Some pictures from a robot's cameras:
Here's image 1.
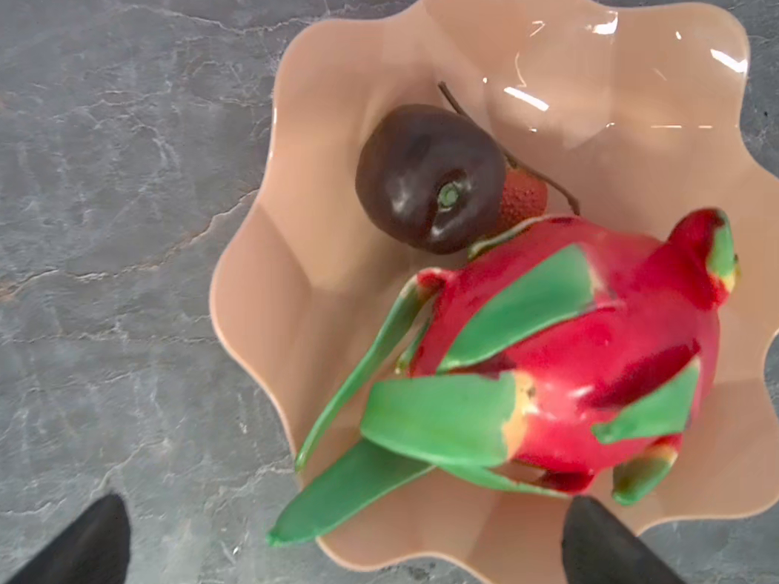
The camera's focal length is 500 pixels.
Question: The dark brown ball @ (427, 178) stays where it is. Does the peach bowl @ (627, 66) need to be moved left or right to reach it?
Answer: left

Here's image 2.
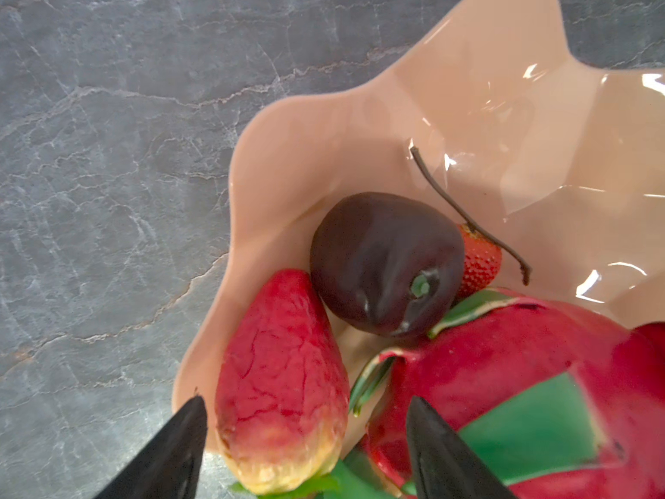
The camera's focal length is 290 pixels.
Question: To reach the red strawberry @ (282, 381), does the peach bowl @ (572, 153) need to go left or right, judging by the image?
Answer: left

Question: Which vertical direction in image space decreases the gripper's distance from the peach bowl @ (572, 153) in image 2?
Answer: up

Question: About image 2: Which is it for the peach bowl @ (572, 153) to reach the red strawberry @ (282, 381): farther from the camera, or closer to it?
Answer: closer

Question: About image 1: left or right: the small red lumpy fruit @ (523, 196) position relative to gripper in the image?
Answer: right

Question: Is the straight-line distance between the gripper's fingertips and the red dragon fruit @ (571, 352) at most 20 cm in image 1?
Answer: yes

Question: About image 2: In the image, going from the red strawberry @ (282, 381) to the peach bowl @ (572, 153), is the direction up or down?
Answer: up

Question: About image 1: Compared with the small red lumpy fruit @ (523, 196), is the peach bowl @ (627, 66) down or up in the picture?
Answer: up

